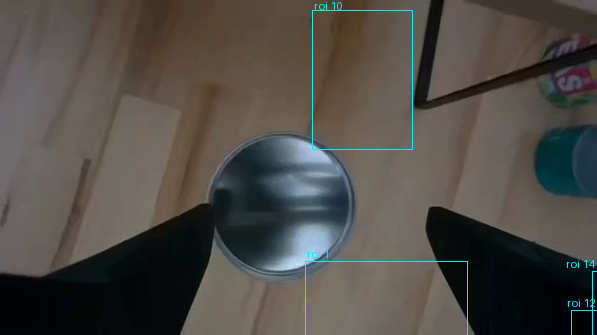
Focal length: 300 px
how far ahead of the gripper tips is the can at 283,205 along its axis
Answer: Roughly 2.3 centimetres ahead of the tips.
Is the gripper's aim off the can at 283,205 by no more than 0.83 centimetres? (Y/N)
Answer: N
